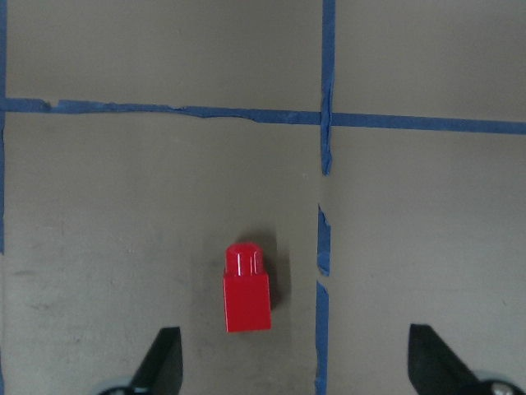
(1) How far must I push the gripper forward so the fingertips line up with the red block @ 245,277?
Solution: 96 millimeters
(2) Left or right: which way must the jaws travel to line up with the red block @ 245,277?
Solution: left
